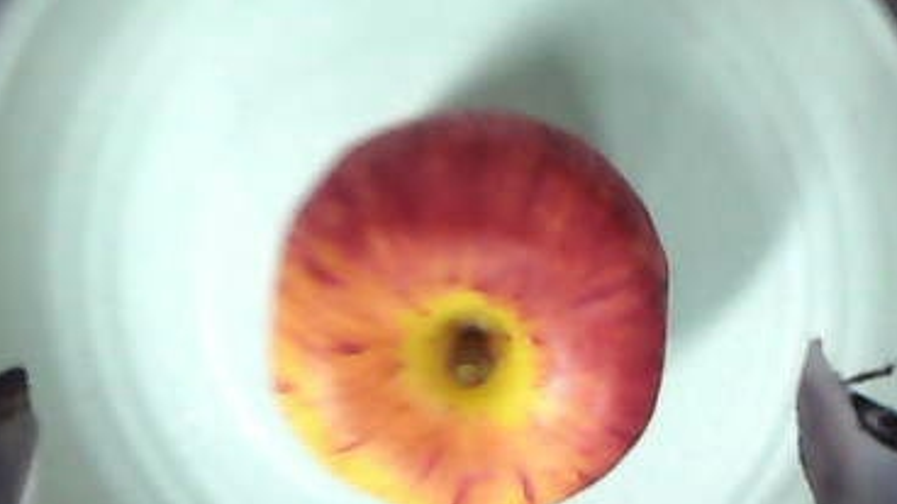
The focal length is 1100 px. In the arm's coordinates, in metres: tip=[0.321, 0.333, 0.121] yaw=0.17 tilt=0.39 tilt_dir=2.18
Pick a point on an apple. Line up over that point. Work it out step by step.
Apple: at (471, 312)
Going straight down, the gripper lands at: (468, 349)
Error right in the picture ≈ 0.001 m
Error up in the picture ≈ 0.007 m
Picture right, in the arm's axes = (cos(yaw), sin(yaw)) = (cos(0.17), sin(0.17)) = (0.986, 0.169)
Picture up, in the arm's axes = (-sin(yaw), cos(yaw)) = (-0.169, 0.986)
Move = error right * picture right + error up * picture up = 0.001 * (0.986, 0.169) + 0.007 * (-0.169, 0.986) = (0.000, 0.007) m
Target = tip + move = (0.321, 0.333) + (0.000, 0.007) = (0.321, 0.340) m
Distance to move = sqrt(0.000^2 + 0.007^2) = 0.007 m
Lined up already (within 0.02 m)? 0.007 < 0.02, so yes
